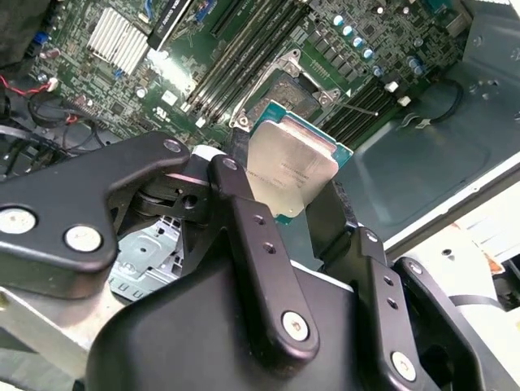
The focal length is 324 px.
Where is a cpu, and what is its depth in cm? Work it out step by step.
Pixel: (293, 167)
Edges: (249, 141), (321, 190)
Span in pixels = √((321 − 249)² + (190 − 141)²) = 87 px
True span ≈ 4.1 cm
Distance = focal length × true span ÷ span in pixels = 324 × 4.1 ÷ 87 = 15.3 cm
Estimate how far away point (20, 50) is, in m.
0.274
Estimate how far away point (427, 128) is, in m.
0.288
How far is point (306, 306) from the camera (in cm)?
6.8
